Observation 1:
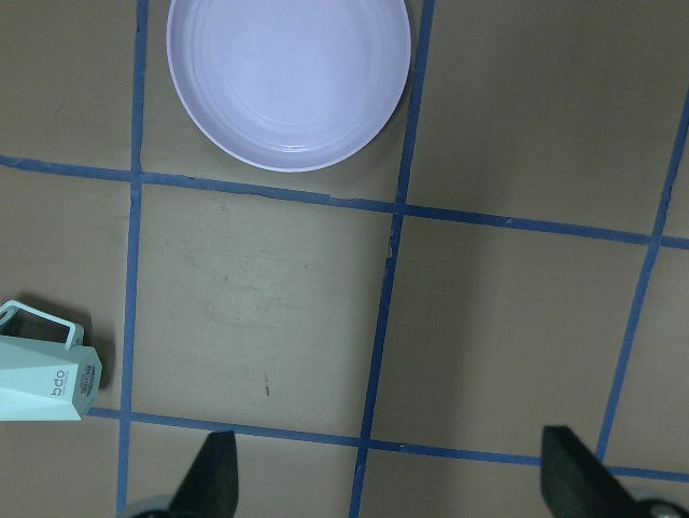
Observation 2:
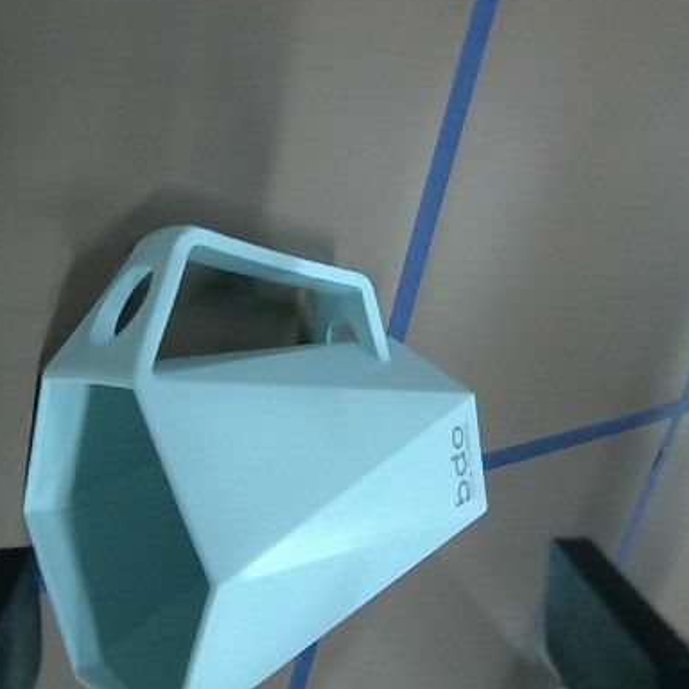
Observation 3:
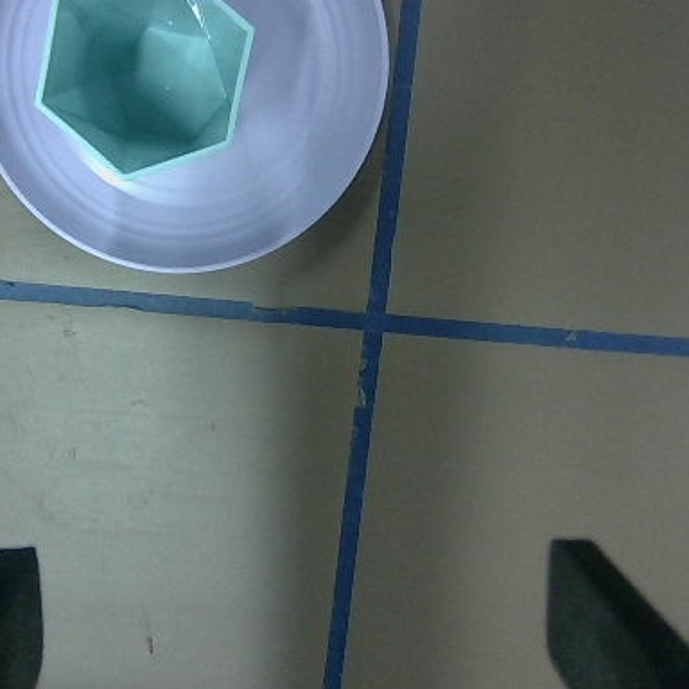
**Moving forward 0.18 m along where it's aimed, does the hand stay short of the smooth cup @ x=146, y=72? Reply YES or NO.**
YES.

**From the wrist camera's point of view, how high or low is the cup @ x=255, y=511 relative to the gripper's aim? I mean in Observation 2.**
0.005 m up.

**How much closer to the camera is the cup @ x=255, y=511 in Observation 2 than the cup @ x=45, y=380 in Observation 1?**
0.259 m.

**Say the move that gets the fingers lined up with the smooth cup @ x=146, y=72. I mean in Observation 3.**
0.053 m to the left, 0.123 m up.

